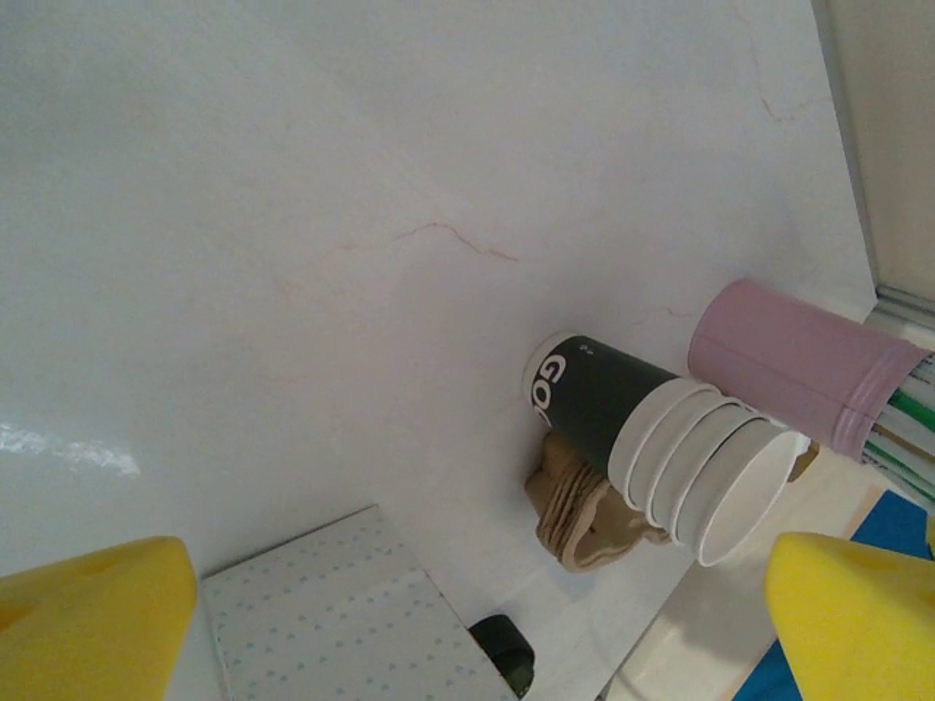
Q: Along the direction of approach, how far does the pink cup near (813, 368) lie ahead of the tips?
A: around 0.329 m
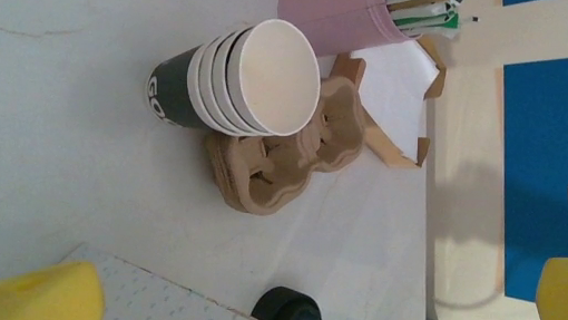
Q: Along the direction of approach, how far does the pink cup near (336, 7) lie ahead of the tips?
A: around 0.428 m
